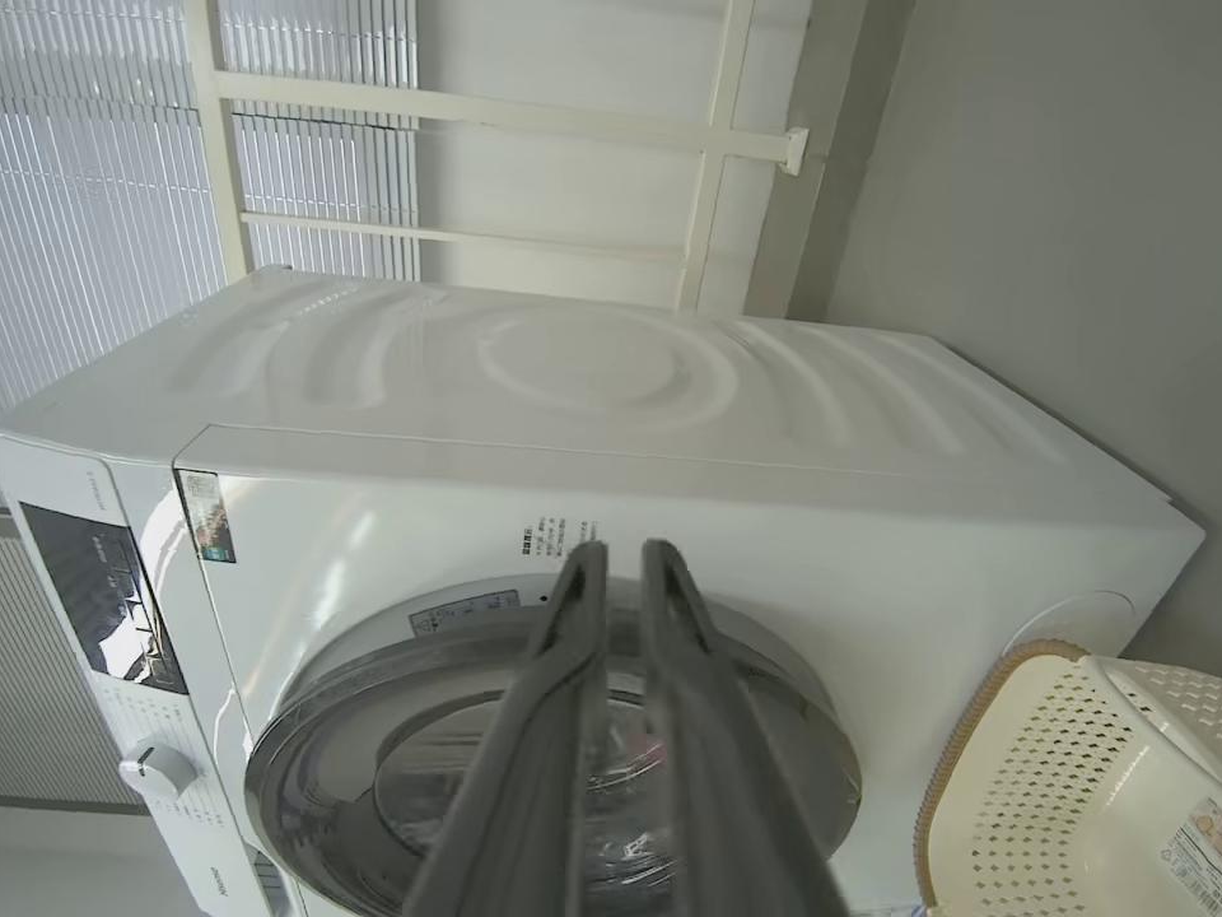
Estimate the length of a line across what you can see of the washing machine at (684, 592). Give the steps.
Physical size: about 79.2 cm
Edges: (49, 592), (1162, 592)
Apparent size = 1162 - 49 = 1113 px
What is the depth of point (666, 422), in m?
0.459
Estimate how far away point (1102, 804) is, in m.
0.502
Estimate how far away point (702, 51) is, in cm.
96.7
